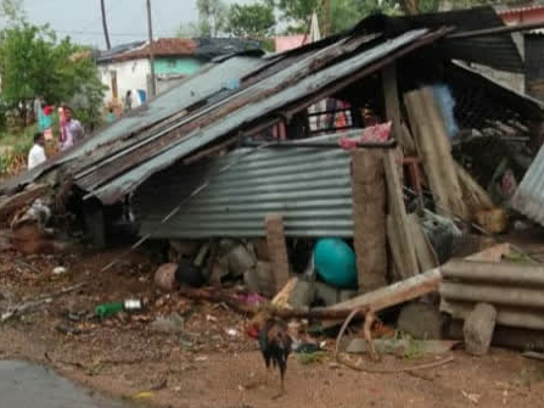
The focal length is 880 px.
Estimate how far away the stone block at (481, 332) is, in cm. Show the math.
Opposite edges: (484, 302), (473, 355)
Real size: about 38.5 cm
Apparent size = sqrt((484 - 473)^2 + (355 - 302)^2) = 54 px
Depth = focal length * real size / apparent size = 880 * 38.5 / 54 = 627.4 cm
